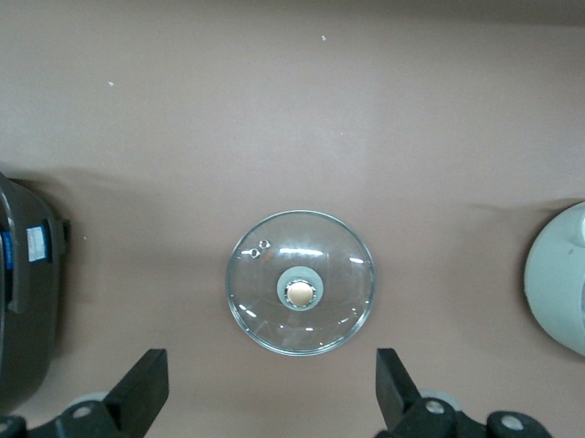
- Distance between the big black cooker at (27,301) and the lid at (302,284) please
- 368 mm.
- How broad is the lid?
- 237 mm.
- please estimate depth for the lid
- 535 mm.
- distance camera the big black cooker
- 458 mm.
